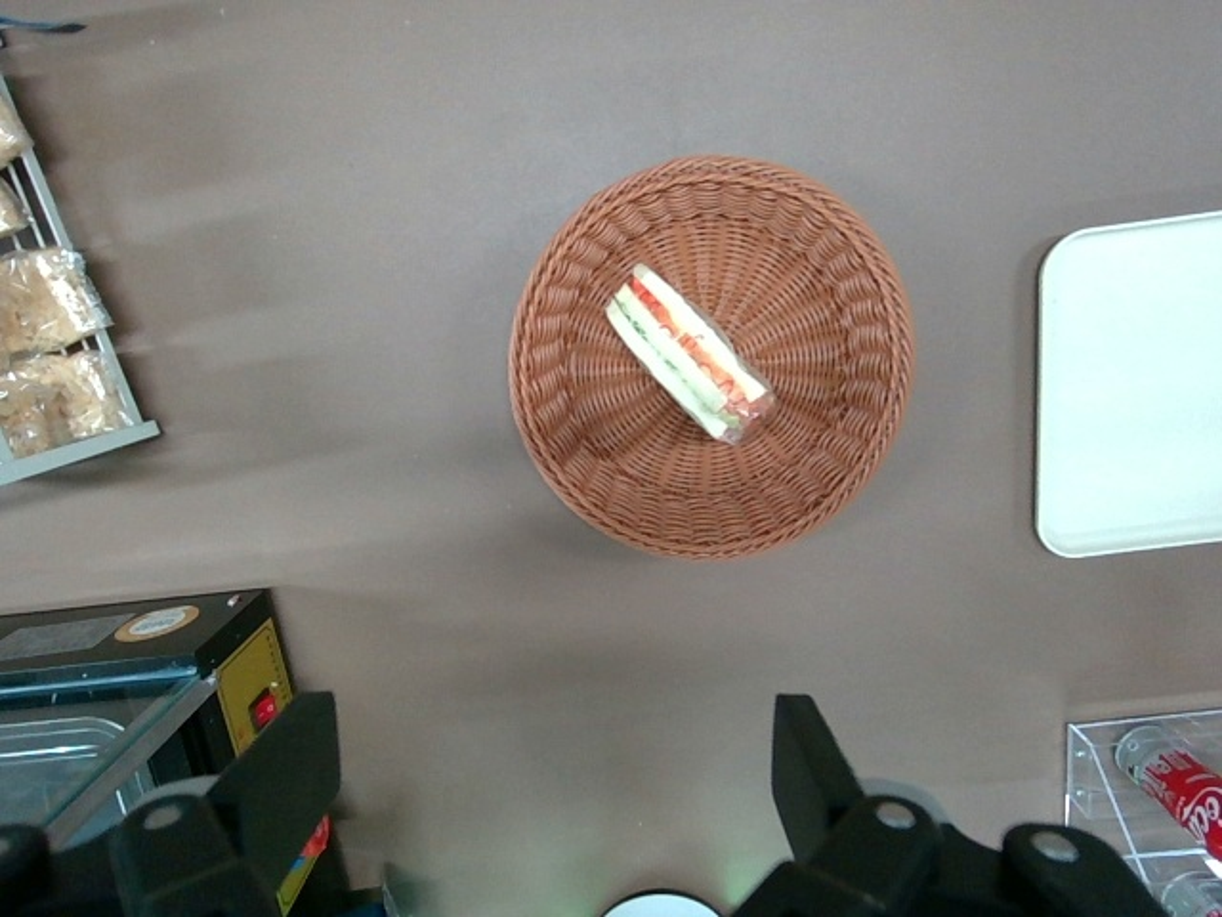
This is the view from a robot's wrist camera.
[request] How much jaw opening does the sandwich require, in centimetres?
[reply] 5.2cm.
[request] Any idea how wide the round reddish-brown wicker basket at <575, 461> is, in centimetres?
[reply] 29.1cm.
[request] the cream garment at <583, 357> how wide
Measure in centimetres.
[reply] Not in frame.
